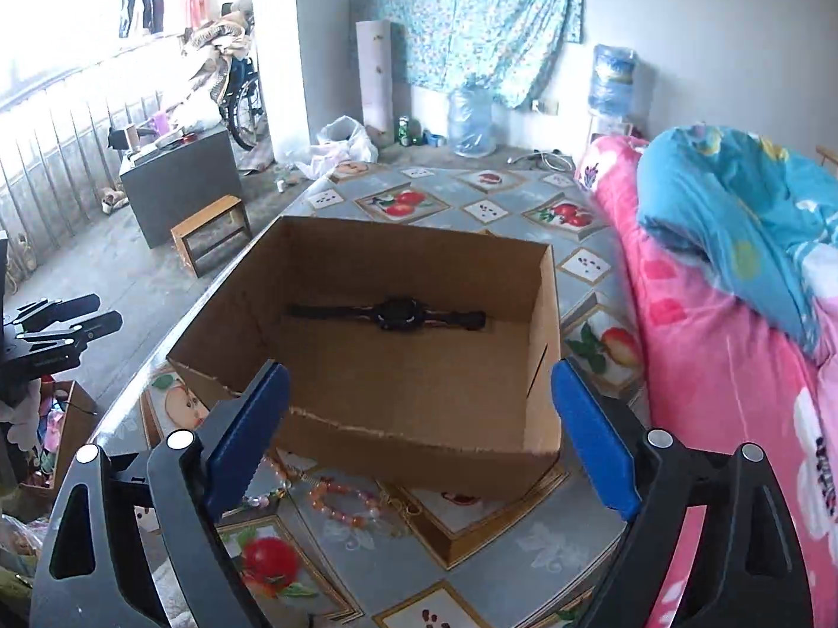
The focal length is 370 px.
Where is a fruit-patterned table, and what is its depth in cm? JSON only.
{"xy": [472, 543], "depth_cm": 18.9}
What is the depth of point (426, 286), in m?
0.352
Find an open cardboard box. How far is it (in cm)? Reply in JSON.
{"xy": [413, 442], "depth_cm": 17.0}
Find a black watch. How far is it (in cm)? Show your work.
Position in the image: (398, 316)
Edge pixels: (288, 314), (485, 314)
Span in pixels = 485 - 288 = 197 px
Real span ≈ 19.9 cm
Distance = focal length × real span / span in pixels = 370 × 19.9 / 197 = 37.4 cm
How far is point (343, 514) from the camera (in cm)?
20.6
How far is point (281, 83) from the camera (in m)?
1.672
